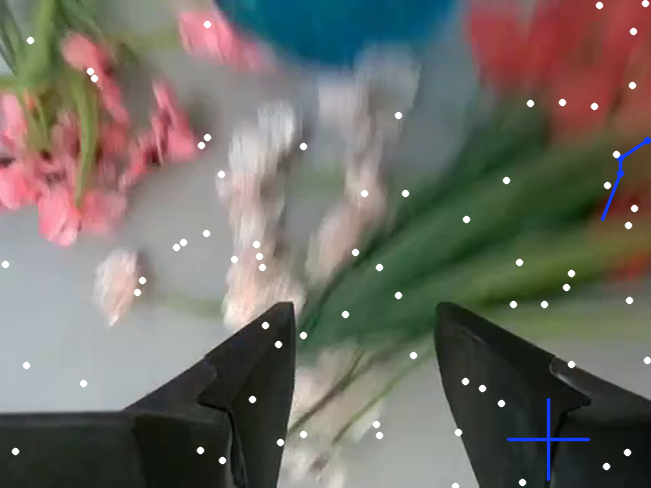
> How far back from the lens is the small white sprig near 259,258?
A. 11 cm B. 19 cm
B
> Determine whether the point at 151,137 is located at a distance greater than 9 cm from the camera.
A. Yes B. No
A
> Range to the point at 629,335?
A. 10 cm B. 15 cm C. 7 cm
B
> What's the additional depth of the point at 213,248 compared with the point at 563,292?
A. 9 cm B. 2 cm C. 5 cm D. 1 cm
C
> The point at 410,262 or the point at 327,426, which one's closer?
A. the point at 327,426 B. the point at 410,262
B
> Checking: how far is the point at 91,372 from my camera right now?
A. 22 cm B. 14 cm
A
